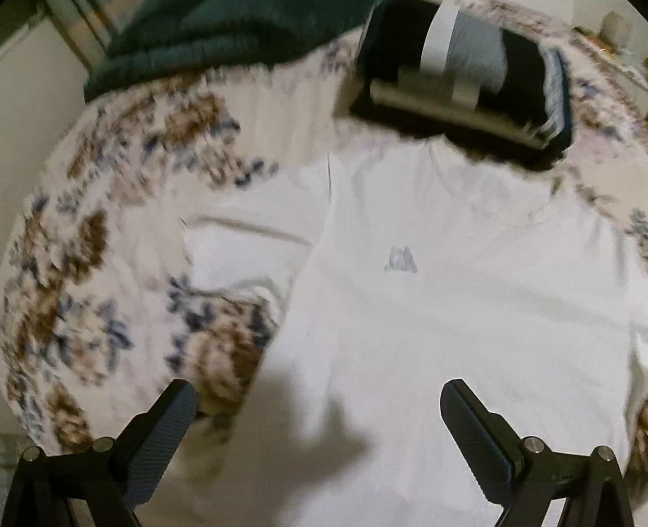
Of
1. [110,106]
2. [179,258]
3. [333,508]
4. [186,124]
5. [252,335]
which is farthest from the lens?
[110,106]

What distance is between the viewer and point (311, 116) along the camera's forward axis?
1.453ft

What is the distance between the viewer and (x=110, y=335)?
13.05 inches

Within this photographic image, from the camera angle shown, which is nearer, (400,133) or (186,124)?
(400,133)

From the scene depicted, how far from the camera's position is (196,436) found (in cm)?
26.5

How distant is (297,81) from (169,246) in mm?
386

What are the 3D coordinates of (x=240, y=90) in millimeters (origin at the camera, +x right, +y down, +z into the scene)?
(-165, -357, 516)

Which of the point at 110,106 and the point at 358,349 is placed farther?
the point at 110,106

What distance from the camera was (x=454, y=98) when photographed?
1.033 ft

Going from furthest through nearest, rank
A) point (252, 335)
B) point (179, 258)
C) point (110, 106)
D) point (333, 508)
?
point (110, 106), point (179, 258), point (252, 335), point (333, 508)

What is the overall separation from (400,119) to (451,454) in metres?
0.43

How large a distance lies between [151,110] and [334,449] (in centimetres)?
76.6

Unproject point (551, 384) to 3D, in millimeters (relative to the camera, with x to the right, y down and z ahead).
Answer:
(246, 121, 230)

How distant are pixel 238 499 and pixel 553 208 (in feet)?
1.76

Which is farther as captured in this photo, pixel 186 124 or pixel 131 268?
pixel 186 124

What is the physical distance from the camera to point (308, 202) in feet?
1.22

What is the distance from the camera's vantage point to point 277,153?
41.6cm

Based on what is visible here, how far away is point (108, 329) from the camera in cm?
33.6

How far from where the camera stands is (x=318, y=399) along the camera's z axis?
0.881ft

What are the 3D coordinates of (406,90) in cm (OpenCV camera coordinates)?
(11.2, -23.6, 34.2)

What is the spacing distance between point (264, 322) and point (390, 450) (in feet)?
0.61

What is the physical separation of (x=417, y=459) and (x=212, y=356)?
241mm

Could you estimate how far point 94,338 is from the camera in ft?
1.10
